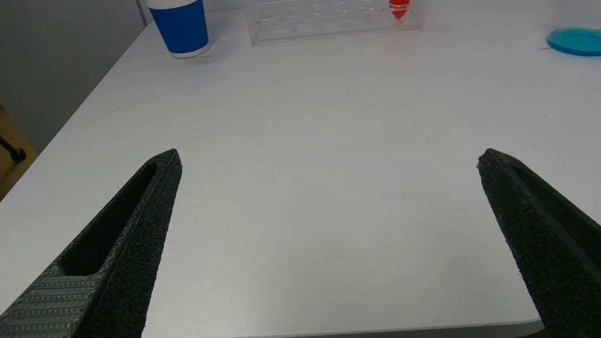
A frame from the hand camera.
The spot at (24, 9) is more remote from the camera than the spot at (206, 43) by 178 millimetres.
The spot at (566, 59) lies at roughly 425 millimetres from the camera.
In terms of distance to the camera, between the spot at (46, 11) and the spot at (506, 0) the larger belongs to the spot at (46, 11).
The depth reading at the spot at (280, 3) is 550 millimetres.
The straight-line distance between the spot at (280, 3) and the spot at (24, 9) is 544 millimetres.
